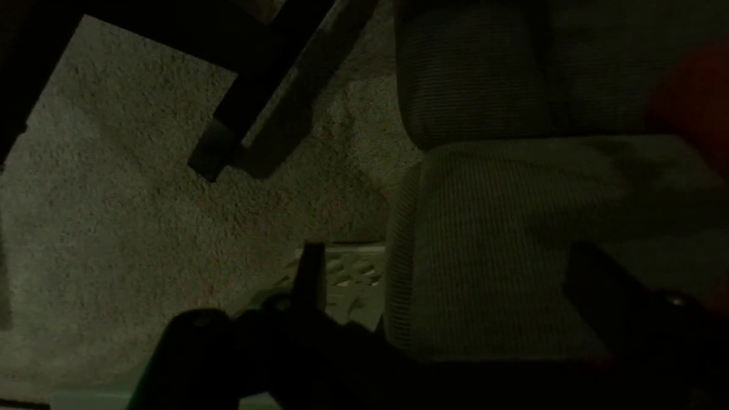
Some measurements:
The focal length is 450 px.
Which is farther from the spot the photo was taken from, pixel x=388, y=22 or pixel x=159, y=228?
pixel x=159, y=228
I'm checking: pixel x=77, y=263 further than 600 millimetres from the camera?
yes
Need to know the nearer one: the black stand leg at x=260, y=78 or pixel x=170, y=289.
the black stand leg at x=260, y=78
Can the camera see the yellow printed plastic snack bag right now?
no
